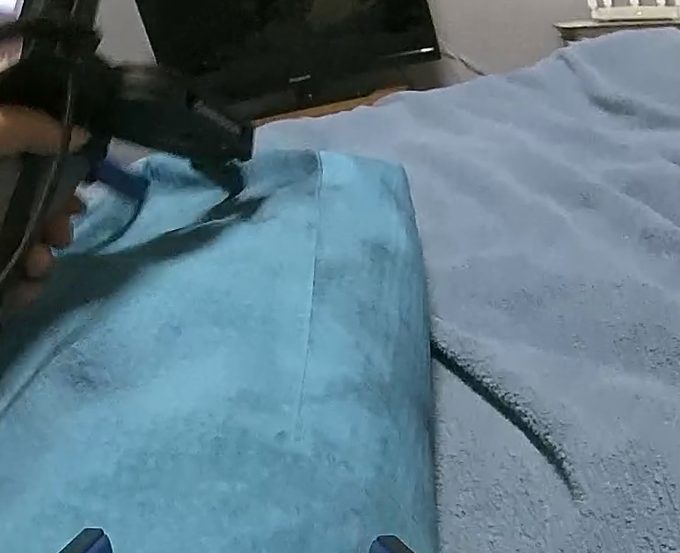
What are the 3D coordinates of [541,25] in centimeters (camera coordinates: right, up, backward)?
(59.4, 73.5, -172.9)

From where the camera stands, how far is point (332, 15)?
1.694 m

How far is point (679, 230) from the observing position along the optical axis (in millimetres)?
373

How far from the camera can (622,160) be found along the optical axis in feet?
1.642

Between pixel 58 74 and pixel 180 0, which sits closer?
pixel 58 74

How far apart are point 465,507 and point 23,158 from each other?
21.0 centimetres

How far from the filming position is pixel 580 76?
0.739 metres

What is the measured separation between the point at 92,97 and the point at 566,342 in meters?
0.250

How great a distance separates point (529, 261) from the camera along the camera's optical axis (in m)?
0.393

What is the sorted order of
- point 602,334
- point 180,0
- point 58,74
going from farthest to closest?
point 180,0 → point 602,334 → point 58,74

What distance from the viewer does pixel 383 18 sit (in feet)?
5.521

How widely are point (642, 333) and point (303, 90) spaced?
161.4 centimetres

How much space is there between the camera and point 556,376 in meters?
0.295

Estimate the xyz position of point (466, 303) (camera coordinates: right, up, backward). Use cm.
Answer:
(7.3, -1.4, -37.3)

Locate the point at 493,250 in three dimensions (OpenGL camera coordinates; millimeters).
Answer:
(100, 19, -418)

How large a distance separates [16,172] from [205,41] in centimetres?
170.7

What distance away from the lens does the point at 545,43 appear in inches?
68.72

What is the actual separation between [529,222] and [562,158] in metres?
0.121

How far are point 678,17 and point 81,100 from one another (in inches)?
74.32

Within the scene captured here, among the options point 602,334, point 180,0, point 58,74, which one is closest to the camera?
point 58,74

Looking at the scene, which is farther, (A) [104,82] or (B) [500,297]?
(B) [500,297]

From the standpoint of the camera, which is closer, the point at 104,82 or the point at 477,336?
the point at 104,82

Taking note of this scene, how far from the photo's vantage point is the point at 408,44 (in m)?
1.704
